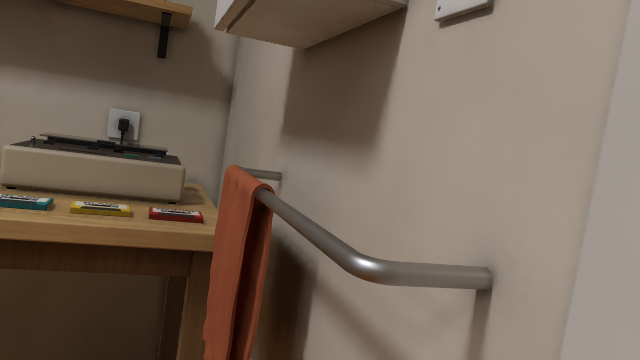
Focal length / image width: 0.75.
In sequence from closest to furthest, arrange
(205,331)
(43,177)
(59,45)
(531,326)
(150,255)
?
(531,326) → (205,331) → (150,255) → (43,177) → (59,45)

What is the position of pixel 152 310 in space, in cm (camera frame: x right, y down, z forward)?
(-52.6, 41.0, 152.3)

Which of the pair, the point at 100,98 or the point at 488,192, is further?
the point at 100,98

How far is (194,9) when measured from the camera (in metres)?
1.448

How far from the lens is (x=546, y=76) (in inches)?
11.79

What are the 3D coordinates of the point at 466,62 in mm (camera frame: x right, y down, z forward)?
(115, -92, 379)

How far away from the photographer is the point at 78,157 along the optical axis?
1.014 metres

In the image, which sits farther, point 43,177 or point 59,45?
point 59,45

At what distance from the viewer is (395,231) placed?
45.4 cm

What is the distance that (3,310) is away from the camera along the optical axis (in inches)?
54.60

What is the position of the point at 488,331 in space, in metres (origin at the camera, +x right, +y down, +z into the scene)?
(0.112, 0.101, 0.322)

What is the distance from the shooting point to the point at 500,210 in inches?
12.77

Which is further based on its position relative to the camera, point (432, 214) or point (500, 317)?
point (432, 214)

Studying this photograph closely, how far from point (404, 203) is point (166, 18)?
109.0cm

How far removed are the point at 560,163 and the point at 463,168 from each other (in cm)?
9.1

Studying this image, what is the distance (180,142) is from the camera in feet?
4.870

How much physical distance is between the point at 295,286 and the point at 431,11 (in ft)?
1.430

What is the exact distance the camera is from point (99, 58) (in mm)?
1383

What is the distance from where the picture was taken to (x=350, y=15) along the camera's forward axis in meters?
0.551

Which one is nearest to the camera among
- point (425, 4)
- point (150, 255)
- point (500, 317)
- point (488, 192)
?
point (500, 317)

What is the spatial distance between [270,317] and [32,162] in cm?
59.3

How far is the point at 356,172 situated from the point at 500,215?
0.245 metres

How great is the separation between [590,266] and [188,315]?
2.678 feet
